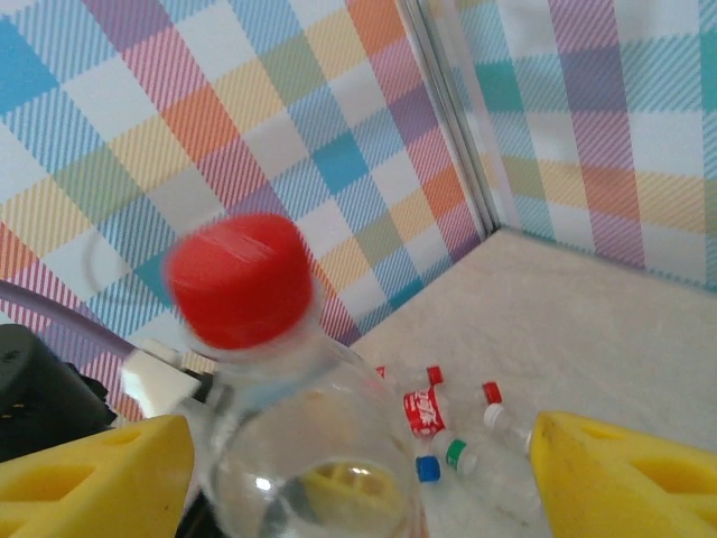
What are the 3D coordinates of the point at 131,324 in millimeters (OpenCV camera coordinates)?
(-364, 89, 720)

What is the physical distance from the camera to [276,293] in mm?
88

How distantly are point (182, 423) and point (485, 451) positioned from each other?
0.521 metres

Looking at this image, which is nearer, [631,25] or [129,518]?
[129,518]

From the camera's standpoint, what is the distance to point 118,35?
59.7 cm

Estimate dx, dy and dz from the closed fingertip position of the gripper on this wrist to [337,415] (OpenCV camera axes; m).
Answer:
(-0.006, 0.007, 0.036)

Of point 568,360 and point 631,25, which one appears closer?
point 631,25

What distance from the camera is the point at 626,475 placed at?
6.4 cm

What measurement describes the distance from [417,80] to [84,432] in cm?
78.9

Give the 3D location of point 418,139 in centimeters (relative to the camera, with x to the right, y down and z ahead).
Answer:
(12.7, -25.4, 85.4)

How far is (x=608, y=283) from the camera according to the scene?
2.275 ft

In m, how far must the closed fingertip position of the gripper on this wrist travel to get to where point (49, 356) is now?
0.162

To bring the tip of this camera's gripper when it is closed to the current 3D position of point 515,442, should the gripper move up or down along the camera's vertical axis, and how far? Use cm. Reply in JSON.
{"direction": "down", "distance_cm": 17.0}

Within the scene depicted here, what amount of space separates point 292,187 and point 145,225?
0.248 m

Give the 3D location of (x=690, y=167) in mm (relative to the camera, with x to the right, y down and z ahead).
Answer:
(422, -129, 545)

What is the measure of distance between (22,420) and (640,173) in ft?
2.339

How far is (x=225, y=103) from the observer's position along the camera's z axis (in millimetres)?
683

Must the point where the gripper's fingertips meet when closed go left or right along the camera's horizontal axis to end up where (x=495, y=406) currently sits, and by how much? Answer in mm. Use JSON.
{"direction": "right", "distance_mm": 180}

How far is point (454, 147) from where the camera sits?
2.931 ft

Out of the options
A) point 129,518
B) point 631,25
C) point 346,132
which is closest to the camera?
point 129,518

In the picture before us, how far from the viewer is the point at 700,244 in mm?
597

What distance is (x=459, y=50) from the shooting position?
75.7cm

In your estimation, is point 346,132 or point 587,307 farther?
point 346,132

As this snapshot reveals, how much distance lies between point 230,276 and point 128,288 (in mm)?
701

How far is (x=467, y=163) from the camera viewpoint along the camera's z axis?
2.969 feet

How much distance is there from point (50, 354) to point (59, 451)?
0.142 metres

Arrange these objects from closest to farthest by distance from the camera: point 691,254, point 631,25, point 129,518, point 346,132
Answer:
1. point 129,518
2. point 631,25
3. point 691,254
4. point 346,132
